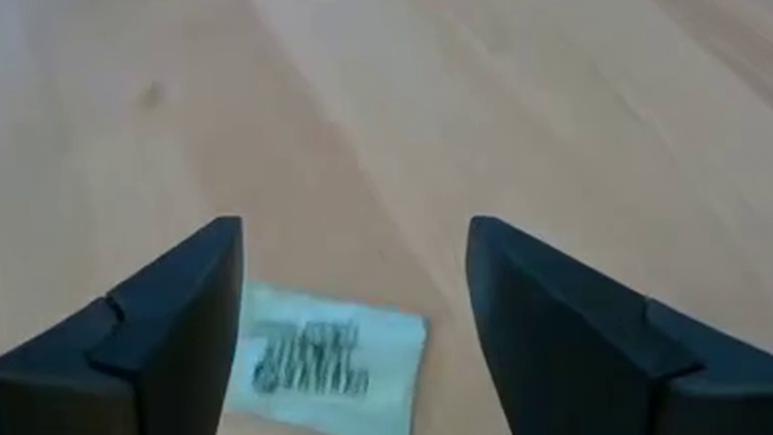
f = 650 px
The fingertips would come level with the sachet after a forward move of 1.9 inches.
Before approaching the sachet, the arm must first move 0.1 inches left and 2.6 inches down.
